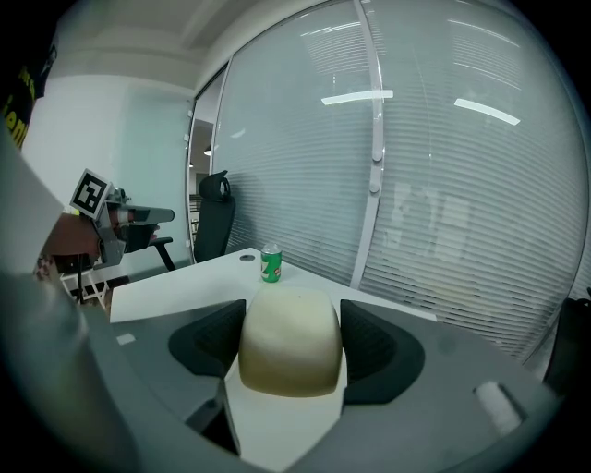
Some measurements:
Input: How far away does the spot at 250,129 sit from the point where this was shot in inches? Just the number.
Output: 25.6
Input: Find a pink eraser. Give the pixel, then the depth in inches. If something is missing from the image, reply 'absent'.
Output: absent
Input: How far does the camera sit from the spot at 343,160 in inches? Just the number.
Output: 16.9
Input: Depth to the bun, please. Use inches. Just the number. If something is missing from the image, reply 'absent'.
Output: 2.2
